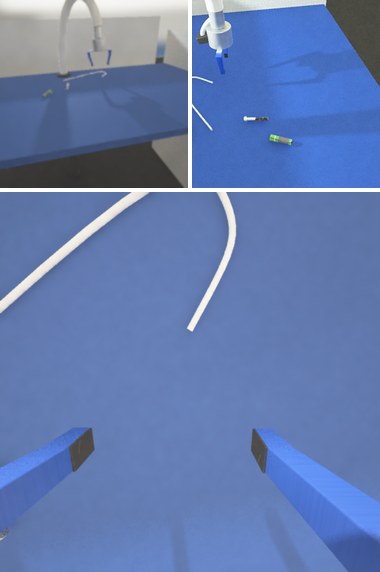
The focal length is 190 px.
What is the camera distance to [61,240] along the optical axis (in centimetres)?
15.4

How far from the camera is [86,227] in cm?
14.8

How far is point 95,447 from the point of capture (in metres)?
0.192

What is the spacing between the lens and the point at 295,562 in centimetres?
23.5

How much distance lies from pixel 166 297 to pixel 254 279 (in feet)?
0.257

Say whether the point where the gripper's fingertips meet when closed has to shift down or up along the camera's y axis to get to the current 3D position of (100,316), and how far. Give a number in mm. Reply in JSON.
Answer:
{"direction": "up", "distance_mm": 87}

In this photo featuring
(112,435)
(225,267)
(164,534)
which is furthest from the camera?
(164,534)

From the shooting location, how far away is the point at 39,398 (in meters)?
0.180

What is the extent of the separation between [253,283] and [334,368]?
0.114m

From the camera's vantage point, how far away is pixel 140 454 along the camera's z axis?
19.6cm

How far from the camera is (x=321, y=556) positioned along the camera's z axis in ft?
0.771

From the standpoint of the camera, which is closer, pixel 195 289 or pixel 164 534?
pixel 195 289

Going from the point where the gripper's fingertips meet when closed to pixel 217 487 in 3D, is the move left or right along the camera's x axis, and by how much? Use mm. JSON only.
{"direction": "right", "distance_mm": 39}

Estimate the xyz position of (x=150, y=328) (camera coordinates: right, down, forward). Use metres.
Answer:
(-0.036, -0.048, 0.170)

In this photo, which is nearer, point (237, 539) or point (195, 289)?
point (195, 289)

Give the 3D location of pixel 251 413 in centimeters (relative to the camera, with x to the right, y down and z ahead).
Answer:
(6.2, 3.2, 19.2)

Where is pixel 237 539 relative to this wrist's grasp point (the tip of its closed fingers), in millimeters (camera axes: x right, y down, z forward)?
(65, 156, 127)

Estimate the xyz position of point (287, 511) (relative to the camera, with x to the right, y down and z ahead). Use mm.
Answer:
(112, 148, 218)

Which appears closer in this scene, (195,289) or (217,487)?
(195,289)

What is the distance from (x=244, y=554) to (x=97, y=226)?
0.366m

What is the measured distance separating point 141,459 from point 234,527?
0.137m

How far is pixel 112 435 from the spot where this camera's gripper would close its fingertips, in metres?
0.118

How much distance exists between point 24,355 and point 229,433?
0.676 feet

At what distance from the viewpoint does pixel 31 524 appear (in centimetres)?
20.8

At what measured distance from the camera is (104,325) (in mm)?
168

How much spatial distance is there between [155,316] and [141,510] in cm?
20.6

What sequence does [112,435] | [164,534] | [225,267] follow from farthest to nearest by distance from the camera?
[164,534], [112,435], [225,267]
